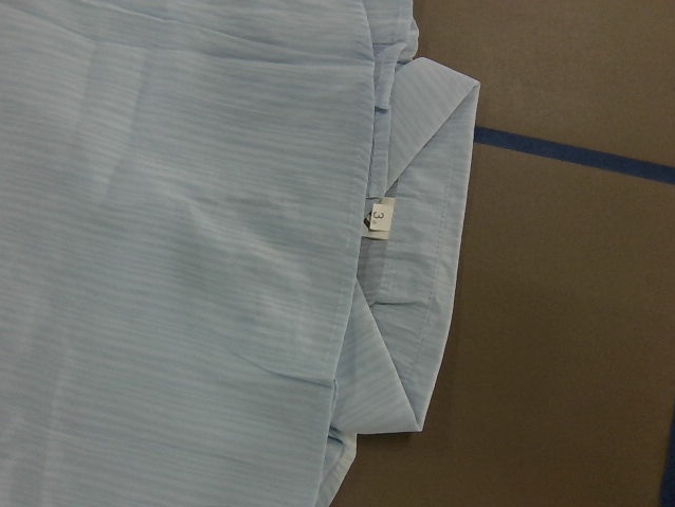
Q1. From this vantage point, how far off is the spot at pixel x=182, y=80, in cm? Tell me briefly.
A1. It's about 29.4 cm away.

Q2. From this vantage point, how far off is the spot at pixel x=10, y=423, in cm? Tell me briefly.
A2. It's about 27.7 cm away.

Q3. From this vantage point, how far off is the spot at pixel x=422, y=229, in cm? Tell me briefly.
A3. It's about 27.7 cm away.

Q4. From this vantage point, how far off is the spot at pixel x=212, y=94, in cm? Tell me briefly.
A4. It's about 29.1 cm away.

Q5. From this vantage point, how far off is the spot at pixel x=438, y=95, in cm? Tell me briefly.
A5. It's about 28.1 cm away.

Q6. From this vantage point, how far off is the spot at pixel x=658, y=473, in cm? Tell me briefly.
A6. It's about 25.8 cm away.

Q7. How far away from the viewer does the spot at pixel x=516, y=295 sit, in cm? Tell me briefly.
A7. Looks like 27.3 cm.

Q8. what's the real distance the spot at pixel x=658, y=473 to the spot at pixel x=422, y=229
Answer in cm. Tell me briefly.
A8. Estimated: 18.0 cm.

